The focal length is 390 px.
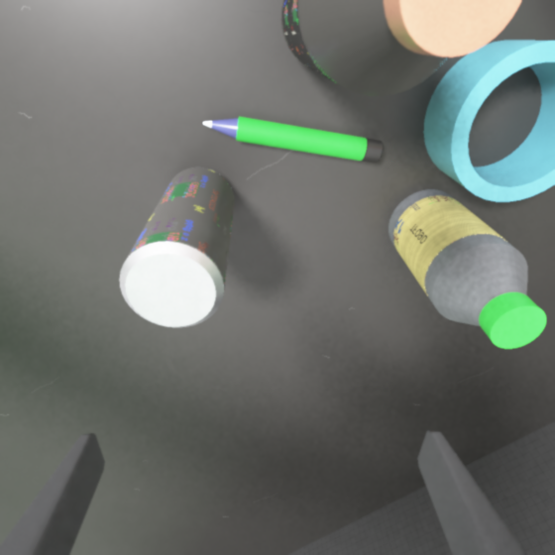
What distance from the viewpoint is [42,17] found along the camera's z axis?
0.243m

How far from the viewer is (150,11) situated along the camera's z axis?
24.4 cm

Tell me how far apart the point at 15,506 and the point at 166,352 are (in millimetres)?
366

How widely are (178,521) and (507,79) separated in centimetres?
65.8

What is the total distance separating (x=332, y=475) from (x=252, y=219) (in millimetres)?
389

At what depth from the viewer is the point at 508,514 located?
0.463 m

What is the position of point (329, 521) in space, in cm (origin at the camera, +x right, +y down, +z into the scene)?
(8.0, 37.4, 59.2)

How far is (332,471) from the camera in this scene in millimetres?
521

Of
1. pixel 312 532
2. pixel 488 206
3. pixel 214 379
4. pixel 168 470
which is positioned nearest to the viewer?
pixel 488 206

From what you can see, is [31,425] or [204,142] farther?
[31,425]

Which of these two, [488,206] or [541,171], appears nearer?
[541,171]

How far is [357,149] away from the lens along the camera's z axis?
0.919 feet

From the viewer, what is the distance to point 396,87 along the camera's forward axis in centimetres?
14.6

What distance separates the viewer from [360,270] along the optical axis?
1.162ft

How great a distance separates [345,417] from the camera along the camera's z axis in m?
0.464

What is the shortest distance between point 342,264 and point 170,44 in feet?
0.701

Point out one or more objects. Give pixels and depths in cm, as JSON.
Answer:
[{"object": "marker", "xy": [299, 139], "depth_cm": 27.5}, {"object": "can", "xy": [182, 252], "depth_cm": 18.7}, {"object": "bottle", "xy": [372, 47], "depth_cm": 12.1}]

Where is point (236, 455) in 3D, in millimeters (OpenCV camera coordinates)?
(-52, 226, 492)
